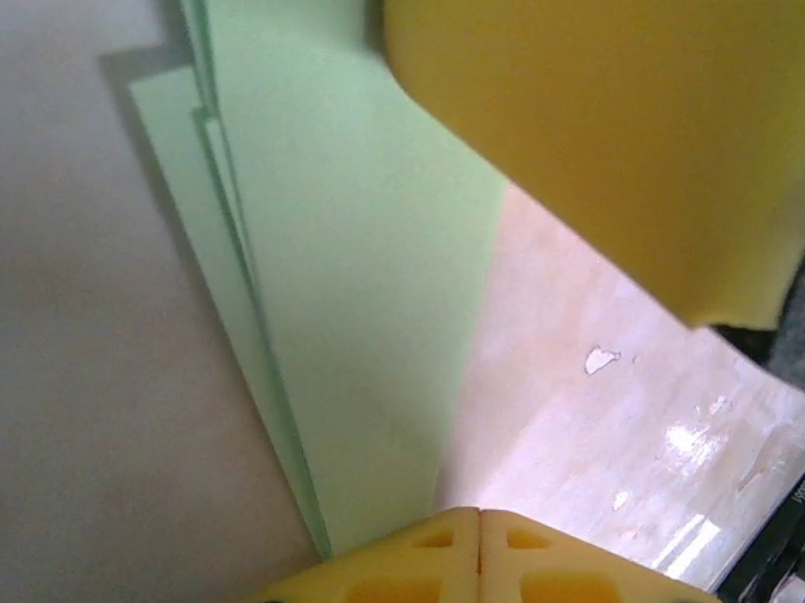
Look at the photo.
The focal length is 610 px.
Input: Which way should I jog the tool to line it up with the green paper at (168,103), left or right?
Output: Pretty sure it's left.
